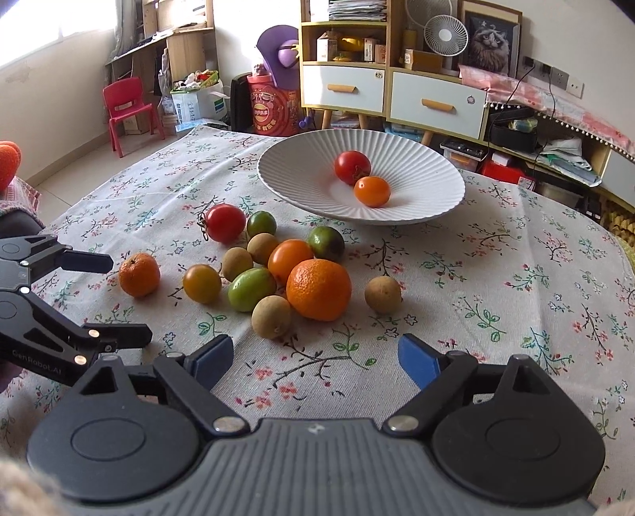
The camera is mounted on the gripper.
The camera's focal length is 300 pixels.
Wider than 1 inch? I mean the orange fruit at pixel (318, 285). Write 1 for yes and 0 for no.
1
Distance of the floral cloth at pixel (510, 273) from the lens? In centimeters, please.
That's 21.3 centimeters.
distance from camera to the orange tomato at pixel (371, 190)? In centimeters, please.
It's about 26.8 centimeters away.
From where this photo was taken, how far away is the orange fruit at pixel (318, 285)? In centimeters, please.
Approximately 17.2 centimeters.
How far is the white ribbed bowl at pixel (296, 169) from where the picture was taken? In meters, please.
Depth: 0.305 meters.
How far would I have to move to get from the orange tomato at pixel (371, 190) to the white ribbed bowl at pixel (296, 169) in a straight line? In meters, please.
0.088 meters
